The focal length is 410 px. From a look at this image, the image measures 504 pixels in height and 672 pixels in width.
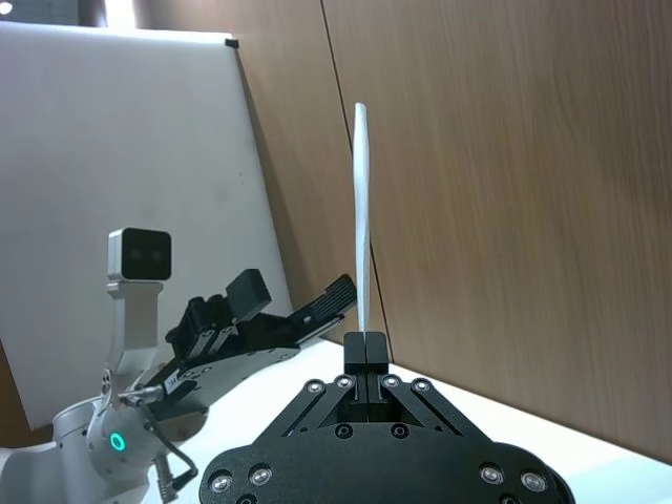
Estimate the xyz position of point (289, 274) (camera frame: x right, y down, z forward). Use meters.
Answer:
(-0.113, 0.052, 0.956)

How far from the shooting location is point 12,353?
70.1cm

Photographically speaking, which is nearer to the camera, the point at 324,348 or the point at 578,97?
the point at 578,97

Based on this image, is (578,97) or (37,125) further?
(37,125)

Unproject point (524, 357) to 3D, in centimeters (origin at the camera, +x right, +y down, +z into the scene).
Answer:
(21.2, 12.0, 46.6)

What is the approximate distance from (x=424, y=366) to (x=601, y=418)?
0.253 meters

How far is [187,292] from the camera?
0.865 m

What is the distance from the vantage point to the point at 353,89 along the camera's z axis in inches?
23.36

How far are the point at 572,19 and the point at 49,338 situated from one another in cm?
88.4

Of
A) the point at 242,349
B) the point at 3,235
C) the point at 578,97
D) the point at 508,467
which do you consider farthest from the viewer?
the point at 3,235

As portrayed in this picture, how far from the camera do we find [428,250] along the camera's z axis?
54.9 centimetres

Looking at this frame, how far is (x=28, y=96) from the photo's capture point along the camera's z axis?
0.709 m

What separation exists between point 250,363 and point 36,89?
74.6cm

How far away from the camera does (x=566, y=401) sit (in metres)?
0.434

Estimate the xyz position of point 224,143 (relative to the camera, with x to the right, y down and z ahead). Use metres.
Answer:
(-0.249, -0.238, 0.900)

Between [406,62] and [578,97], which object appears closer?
[578,97]

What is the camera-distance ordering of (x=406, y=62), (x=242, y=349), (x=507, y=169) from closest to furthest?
(x=242, y=349)
(x=507, y=169)
(x=406, y=62)

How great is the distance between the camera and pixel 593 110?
0.341 meters

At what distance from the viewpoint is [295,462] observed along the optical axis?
105mm

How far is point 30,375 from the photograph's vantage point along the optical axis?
718mm

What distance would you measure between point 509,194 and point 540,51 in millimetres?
135

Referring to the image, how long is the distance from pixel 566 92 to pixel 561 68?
0.021m

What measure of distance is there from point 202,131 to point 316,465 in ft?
2.875
